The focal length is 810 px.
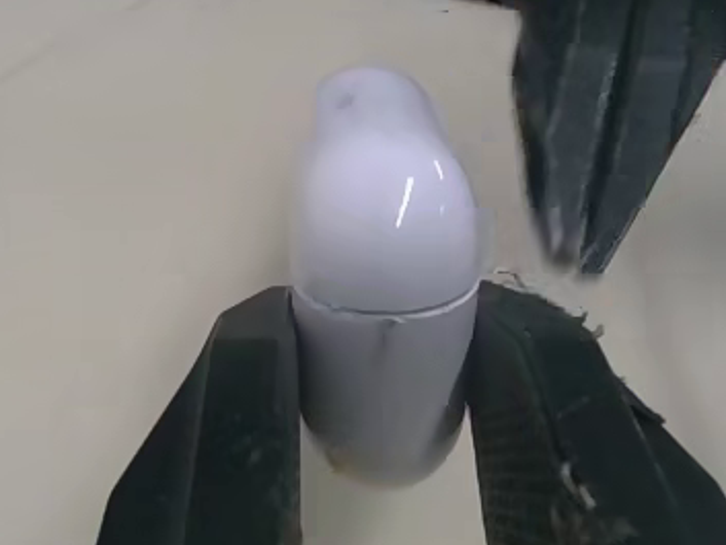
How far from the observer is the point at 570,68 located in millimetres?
110

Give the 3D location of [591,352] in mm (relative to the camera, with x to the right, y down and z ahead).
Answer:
(21, 7, 77)

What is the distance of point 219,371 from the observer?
7.3cm

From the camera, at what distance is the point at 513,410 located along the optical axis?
2.85 inches

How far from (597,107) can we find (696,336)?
0.729ft

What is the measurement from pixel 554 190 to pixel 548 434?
4.3cm

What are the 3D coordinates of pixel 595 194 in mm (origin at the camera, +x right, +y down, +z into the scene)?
(29, -10, 103)

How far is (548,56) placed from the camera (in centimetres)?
11.4

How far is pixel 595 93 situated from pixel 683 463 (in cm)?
5.7

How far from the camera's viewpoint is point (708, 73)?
0.113 m

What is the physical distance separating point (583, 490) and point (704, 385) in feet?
0.803

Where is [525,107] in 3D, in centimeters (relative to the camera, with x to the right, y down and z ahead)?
(2.2, -2.3, 11.2)

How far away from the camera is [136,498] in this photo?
64 mm

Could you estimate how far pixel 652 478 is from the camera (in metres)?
0.064

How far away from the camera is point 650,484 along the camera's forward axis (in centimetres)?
6.3

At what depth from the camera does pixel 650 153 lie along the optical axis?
0.107 metres

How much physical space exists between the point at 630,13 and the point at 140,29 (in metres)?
0.396

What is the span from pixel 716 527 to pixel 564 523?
1.1cm
